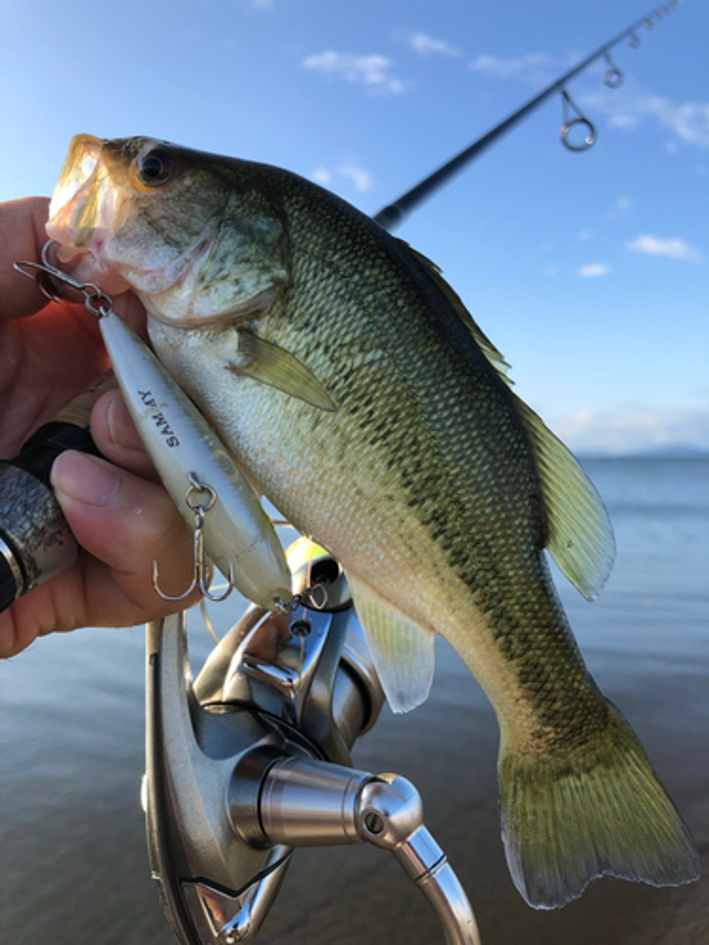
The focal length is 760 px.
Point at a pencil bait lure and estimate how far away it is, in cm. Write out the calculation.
Position in the image: (186, 460)
Opposite edges: (50, 240), (276, 607)
Span in the image = √((276 − 50)² + (607 − 240)²) = 431 px
Real span ≈ 11.0 cm
Depth = focal length × real span ÷ span in the image = 760 × 11.0 ÷ 431 = 19.4 cm
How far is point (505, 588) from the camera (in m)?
0.220
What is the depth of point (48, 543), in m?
0.205
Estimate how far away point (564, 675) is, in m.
0.228
